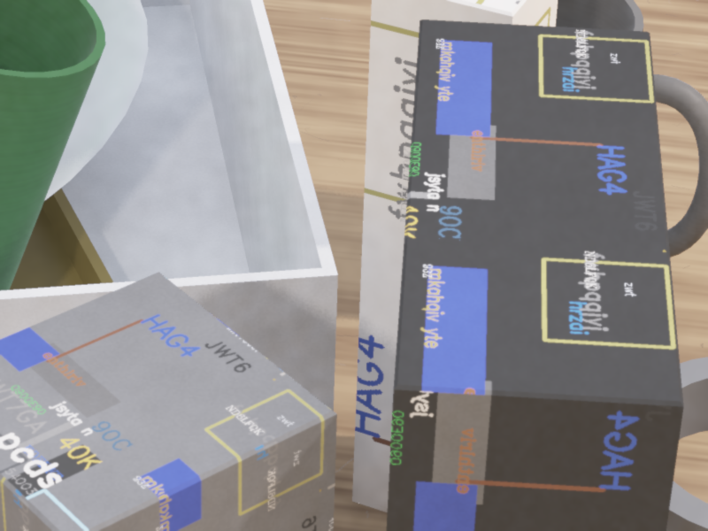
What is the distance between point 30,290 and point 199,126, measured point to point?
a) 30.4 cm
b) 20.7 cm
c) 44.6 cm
a)
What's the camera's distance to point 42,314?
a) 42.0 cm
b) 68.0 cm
b)
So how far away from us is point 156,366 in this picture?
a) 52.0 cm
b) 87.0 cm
a)
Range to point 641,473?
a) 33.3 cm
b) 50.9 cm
b)
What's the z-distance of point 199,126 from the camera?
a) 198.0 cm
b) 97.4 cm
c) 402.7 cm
b)
